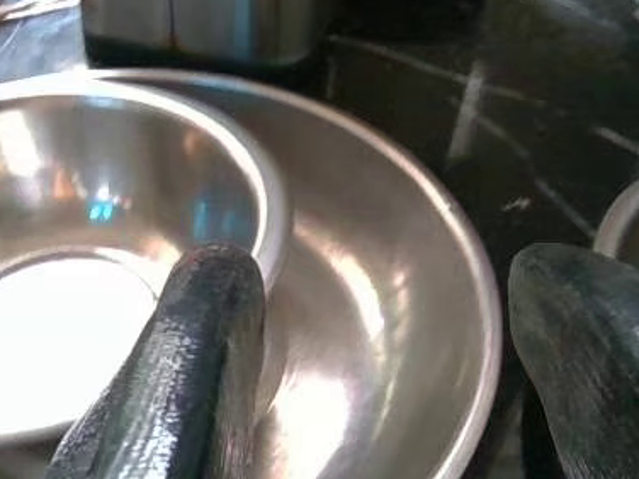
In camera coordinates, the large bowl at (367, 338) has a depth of 7.3 in.
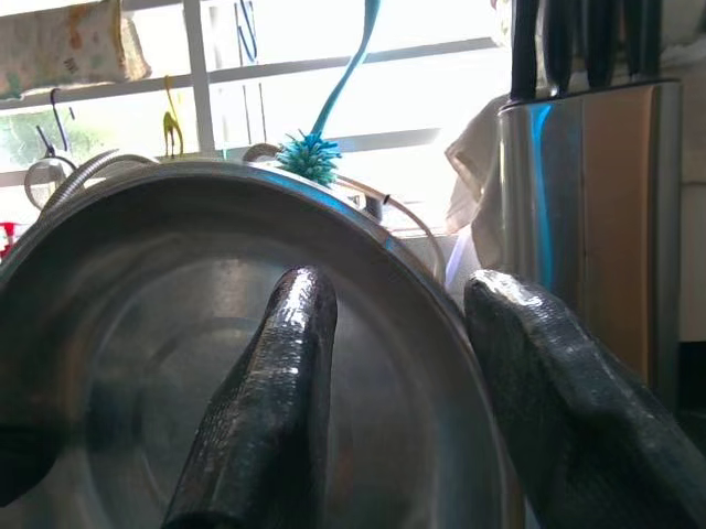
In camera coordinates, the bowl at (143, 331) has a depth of 6.8 in.
